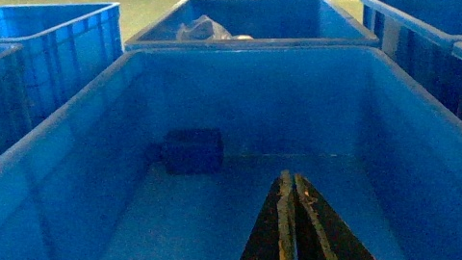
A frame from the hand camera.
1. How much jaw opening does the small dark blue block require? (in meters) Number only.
0.076
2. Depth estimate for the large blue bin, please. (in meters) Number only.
0.292
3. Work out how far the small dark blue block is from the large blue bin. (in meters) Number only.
0.216
